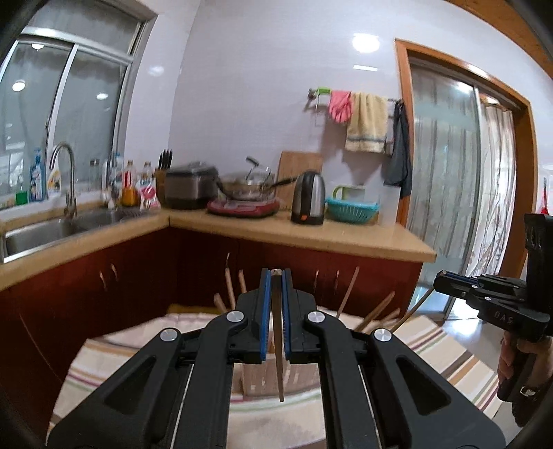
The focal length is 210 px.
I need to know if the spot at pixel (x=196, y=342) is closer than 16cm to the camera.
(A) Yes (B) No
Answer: A
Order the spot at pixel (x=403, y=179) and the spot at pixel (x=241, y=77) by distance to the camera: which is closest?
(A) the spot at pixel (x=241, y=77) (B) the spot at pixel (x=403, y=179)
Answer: B
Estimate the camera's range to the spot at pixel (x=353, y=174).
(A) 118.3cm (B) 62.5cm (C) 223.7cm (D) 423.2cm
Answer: A
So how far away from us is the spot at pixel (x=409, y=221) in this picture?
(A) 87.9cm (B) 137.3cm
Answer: B
